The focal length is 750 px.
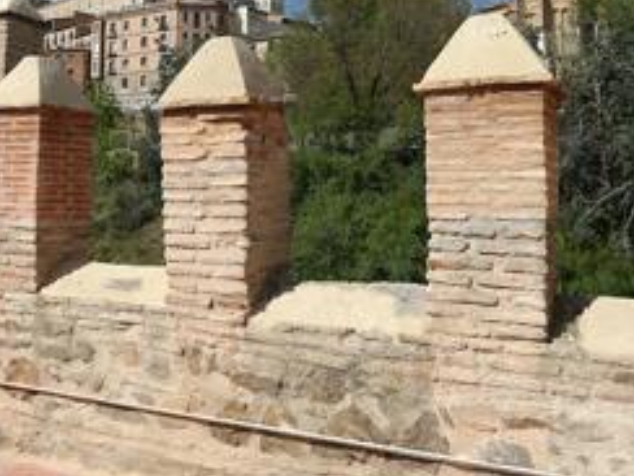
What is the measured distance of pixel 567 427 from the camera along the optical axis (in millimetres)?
3830

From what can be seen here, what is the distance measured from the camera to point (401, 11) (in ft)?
83.9

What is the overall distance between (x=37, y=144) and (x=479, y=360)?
3.11 m

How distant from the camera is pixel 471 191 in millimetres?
3918

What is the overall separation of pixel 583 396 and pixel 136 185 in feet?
64.0

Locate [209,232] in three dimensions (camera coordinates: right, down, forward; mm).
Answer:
(-656, -45, 4457)

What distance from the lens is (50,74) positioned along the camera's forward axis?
508 centimetres

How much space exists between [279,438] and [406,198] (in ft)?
48.5

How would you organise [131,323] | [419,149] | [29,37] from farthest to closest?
1. [419,149]
2. [29,37]
3. [131,323]

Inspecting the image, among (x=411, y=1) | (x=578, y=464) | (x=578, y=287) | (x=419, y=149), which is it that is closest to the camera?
(x=578, y=464)

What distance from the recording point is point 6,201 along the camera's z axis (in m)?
5.06

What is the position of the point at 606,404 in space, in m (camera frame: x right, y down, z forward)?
(1.27, 0.72, 3.76)

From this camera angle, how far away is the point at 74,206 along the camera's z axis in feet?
17.2

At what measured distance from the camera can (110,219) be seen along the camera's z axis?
20666 millimetres

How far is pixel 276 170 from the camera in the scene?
4667 millimetres

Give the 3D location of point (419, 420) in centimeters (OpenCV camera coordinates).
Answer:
(49, 89, 411)

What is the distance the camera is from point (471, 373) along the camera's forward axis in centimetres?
398

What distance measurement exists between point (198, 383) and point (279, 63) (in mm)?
23753

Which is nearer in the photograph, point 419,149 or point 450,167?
point 450,167

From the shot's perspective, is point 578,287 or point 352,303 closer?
point 352,303

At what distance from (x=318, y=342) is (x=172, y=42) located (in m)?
64.4

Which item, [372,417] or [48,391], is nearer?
[372,417]

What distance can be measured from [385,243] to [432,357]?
12944mm
